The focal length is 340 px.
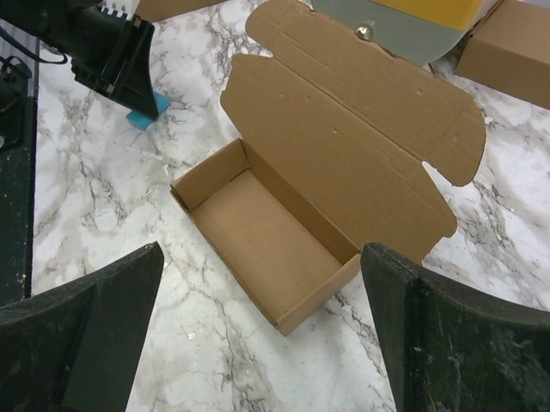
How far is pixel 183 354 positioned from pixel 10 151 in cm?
41.0

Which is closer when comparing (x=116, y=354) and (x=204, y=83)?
(x=116, y=354)

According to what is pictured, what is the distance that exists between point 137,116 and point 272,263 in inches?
11.30

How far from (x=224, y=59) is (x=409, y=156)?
0.38 meters

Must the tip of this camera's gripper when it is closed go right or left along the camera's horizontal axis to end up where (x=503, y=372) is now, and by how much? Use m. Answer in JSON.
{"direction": "right", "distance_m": 0.048}

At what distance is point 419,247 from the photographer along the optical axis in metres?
0.24

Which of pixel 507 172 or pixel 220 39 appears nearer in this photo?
pixel 507 172

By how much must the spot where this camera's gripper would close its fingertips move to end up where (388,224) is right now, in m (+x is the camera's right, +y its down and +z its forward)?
(0.092, -0.005, 0.110)

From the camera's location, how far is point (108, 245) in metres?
0.39

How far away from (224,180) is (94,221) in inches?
6.56

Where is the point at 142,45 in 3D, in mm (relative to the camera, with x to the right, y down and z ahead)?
(-156, -188, 389)

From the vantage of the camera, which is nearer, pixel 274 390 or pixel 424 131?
pixel 424 131

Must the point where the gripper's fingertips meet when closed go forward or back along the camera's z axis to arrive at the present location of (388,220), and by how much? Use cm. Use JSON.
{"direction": "forward", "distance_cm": 10.9}

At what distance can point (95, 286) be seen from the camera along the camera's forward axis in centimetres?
9.4

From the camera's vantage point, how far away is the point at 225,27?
0.56 m

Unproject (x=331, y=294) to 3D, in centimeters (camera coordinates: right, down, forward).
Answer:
(5.0, 8.0, 30.8)

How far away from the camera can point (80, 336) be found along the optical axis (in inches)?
3.38

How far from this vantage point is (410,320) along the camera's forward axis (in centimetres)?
9.9

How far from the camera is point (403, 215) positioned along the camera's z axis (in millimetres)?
248

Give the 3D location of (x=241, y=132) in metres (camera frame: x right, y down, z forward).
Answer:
(-0.038, -0.080, 0.362)

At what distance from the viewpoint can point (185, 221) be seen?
38.4 cm

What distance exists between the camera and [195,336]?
1.052 feet

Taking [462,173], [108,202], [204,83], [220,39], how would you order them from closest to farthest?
1. [462,173]
2. [108,202]
3. [204,83]
4. [220,39]

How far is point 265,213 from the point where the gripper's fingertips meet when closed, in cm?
22.5

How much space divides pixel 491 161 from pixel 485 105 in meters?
0.09

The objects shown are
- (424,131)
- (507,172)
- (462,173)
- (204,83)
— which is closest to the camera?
(462,173)

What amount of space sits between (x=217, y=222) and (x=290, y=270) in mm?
99
